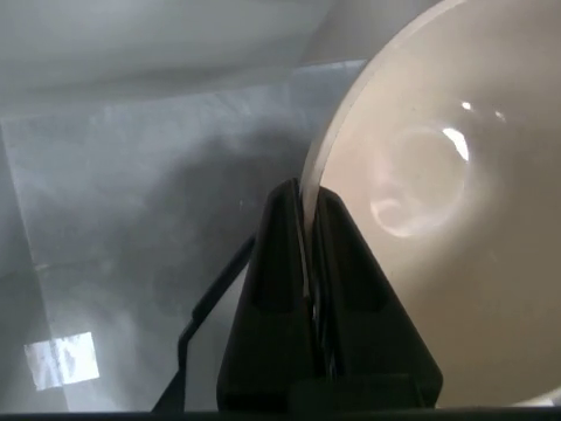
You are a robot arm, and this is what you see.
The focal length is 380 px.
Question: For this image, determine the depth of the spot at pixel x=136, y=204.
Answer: That's 61.7 centimeters.

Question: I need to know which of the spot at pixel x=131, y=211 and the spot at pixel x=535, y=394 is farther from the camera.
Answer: The spot at pixel x=131, y=211, by depth.

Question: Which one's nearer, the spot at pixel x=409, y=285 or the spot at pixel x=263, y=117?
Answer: It's the spot at pixel x=409, y=285.

